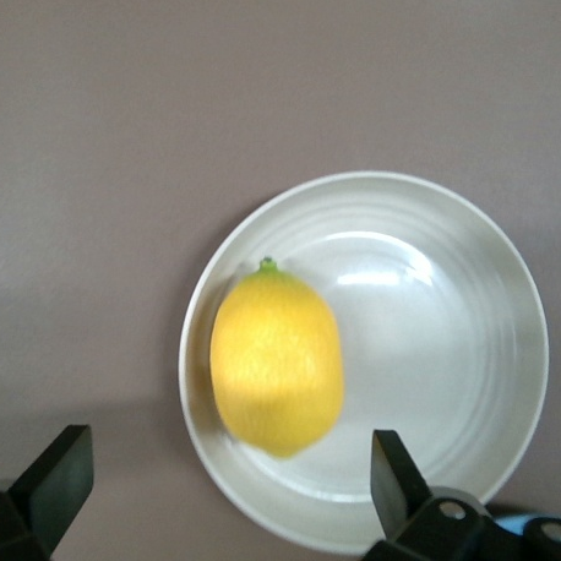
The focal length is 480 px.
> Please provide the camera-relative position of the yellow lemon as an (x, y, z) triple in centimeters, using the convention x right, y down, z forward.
0.6, 3.7, 20.0
